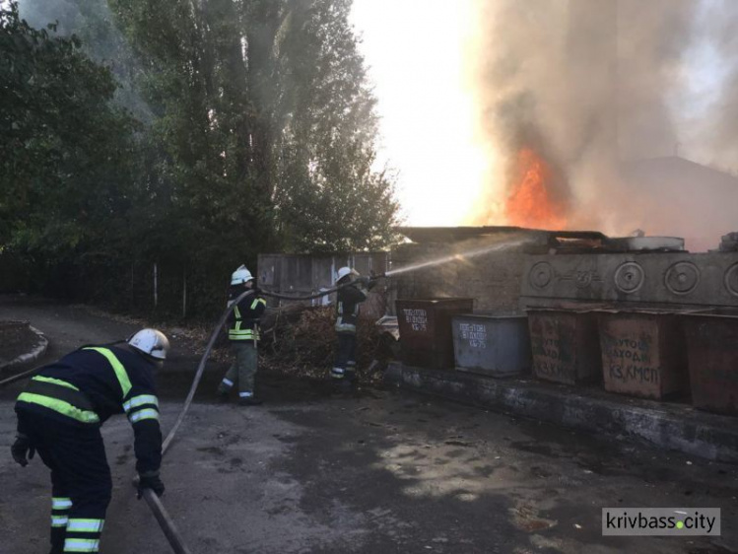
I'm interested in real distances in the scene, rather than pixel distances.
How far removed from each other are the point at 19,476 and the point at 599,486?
16.1 feet

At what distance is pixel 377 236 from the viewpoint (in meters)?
15.3

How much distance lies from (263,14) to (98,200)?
296 inches

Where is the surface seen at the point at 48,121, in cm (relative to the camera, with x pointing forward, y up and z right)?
(930, 250, -515)

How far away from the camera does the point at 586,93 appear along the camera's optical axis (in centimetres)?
2220

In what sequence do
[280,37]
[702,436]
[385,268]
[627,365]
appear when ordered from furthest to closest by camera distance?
[280,37] > [385,268] > [627,365] > [702,436]

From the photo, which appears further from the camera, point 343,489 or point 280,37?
point 280,37

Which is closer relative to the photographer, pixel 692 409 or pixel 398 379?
pixel 692 409

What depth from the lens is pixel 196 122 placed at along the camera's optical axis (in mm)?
14855

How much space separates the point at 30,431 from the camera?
10.6ft

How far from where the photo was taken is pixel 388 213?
15.2 meters

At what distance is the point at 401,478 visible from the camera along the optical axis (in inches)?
197

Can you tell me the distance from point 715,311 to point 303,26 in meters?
12.9

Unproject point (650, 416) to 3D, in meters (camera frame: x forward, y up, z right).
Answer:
(5.83, -1.41, 2.85)

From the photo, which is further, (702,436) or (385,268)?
(385,268)

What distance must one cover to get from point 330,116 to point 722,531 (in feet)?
48.8

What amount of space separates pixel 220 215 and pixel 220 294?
2.26 meters

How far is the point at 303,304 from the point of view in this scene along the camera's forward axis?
42.9 ft

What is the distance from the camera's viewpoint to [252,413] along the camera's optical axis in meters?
7.35

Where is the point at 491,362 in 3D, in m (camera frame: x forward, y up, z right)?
(7.83, -1.16, 1.66)

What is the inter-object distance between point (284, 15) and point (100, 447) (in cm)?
1470

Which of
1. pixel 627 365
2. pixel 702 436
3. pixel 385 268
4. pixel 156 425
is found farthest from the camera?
pixel 385 268

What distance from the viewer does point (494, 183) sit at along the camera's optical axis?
21199mm
